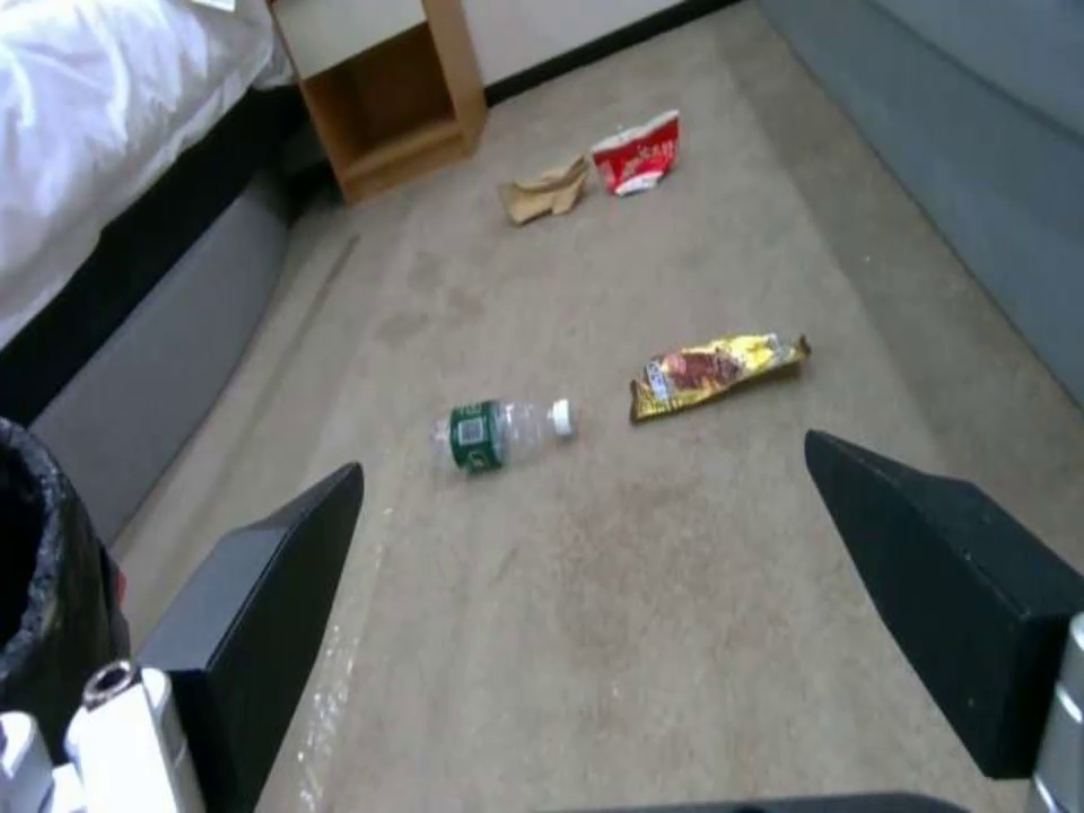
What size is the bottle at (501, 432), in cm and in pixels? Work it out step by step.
Actual size ≈ 18.1 cm
Edge pixels: (433, 446), (572, 418)
Apparent size = √((572 − 433)² + (446 − 418)²) = 142 px
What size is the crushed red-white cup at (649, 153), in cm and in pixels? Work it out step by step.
Actual size ≈ 14.6 cm
Edge pixels: (601, 175), (677, 141)
Apparent size = √((677 − 601)² + (175 − 141)²) = 83 px
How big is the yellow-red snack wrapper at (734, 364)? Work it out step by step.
Actual size ≈ 20.1 cm
Edge pixels: (631, 394), (807, 343)
Apparent size = √((807 − 631)² + (394 − 343)²) = 183 px
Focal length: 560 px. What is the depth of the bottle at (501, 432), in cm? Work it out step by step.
Distance from the camera = focal length × actual size ÷ apparent size = 560 × 18.1 ÷ 142 = 71.4 cm
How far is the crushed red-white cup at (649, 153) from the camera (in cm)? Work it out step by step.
Distance from the camera = focal length × actual size ÷ apparent size = 560 × 14.6 ÷ 83 = 98.5 cm
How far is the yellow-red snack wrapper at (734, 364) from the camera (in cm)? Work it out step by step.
Distance from the camera = focal length × actual size ÷ apparent size = 560 × 20.1 ÷ 183 = 61.5 cm
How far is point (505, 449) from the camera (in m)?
0.689
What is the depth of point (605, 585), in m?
0.540
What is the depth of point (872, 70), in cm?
78.1
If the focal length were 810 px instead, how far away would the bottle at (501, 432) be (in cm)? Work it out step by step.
Distance from the camera = focal length × actual size ÷ apparent size = 810 × 18.1 ÷ 142 = 103.2 cm
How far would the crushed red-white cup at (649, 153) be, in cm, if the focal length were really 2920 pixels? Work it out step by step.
Distance from the camera = focal length × actual size ÷ apparent size = 2920 × 14.6 ÷ 83 = 513.6 cm
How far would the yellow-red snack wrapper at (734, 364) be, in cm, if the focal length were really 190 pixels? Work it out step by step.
Distance from the camera = focal length × actual size ÷ apparent size = 190 × 20.1 ÷ 183 = 20.9 cm
